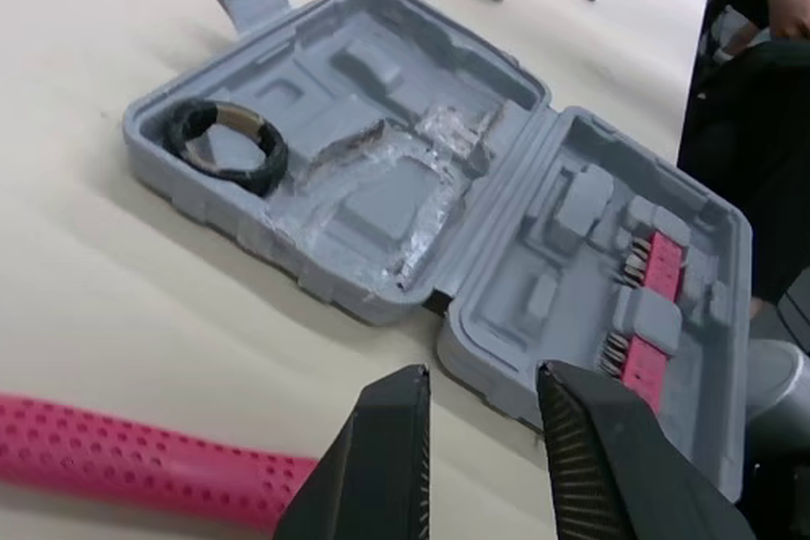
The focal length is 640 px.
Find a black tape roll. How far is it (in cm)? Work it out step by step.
Position in the image: (194, 116)
Opposite edges: (167, 119), (287, 165)
Span in the image = sqrt((287 - 167)^2 + (165 - 119)^2) = 129 px
Real span: about 4.4 cm
Depth = focal length * real span / span in the image = 640 * 4.4 / 129 = 21.8 cm
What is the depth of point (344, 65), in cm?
29.3
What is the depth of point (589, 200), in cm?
29.7
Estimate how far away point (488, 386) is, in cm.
21.5
